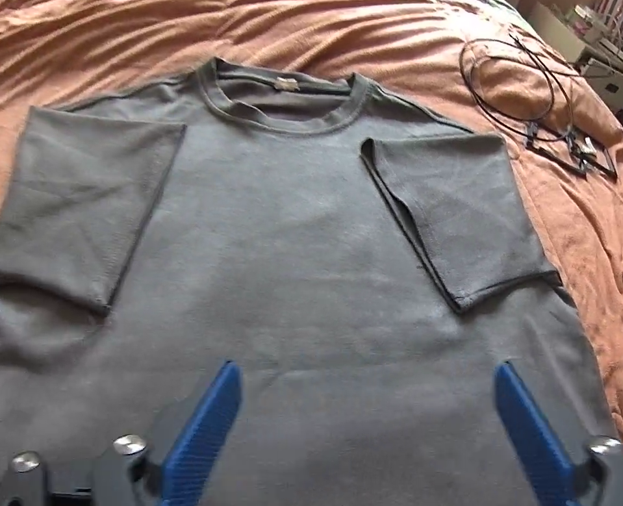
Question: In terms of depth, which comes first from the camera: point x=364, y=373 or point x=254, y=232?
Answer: point x=364, y=373

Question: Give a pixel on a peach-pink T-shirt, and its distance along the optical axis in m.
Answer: There isn't a peach-pink T-shirt in this view.

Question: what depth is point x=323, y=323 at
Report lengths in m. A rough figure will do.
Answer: 0.28 m

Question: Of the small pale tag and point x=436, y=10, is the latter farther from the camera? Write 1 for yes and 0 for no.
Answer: 1

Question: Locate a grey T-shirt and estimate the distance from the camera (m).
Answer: x=282, y=260, 0.30 m

